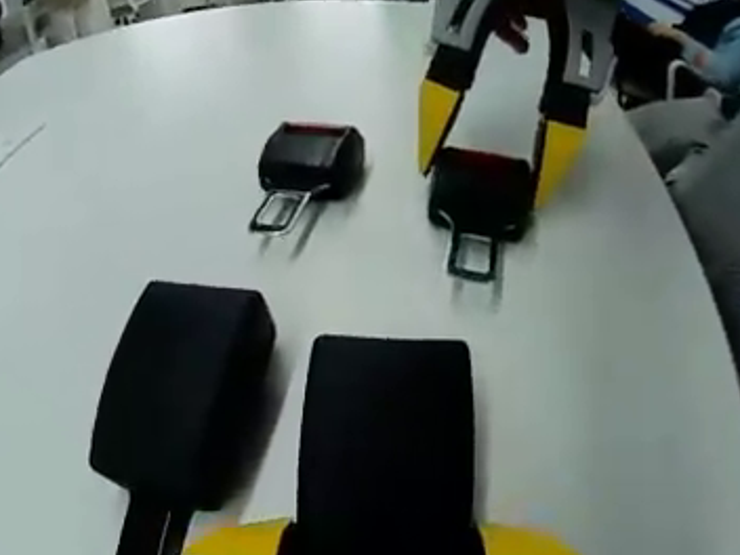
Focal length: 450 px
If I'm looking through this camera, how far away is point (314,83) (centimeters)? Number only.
36.0

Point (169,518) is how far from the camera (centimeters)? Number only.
12.2

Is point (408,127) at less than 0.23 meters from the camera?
no

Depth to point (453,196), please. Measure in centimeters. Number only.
21.0

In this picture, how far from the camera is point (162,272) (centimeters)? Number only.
21.1

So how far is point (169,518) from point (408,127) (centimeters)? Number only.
27.6

